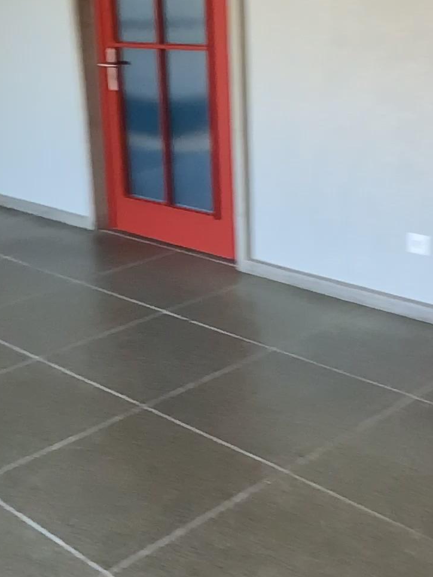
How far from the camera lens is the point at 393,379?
11.7 ft

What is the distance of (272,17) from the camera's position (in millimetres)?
4330

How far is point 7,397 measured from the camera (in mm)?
3549

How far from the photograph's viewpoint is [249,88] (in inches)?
179

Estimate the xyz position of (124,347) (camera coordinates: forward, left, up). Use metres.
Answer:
(3.96, 0.38, -0.25)

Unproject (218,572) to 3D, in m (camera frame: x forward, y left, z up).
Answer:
(2.50, 0.00, -0.73)

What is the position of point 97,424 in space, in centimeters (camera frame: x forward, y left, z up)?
(332, 41, -47)

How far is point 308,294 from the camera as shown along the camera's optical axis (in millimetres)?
4460

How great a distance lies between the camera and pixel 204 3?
4697mm

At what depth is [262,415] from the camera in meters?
3.32

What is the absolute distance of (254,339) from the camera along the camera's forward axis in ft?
13.1

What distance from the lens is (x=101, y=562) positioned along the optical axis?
8.39 ft
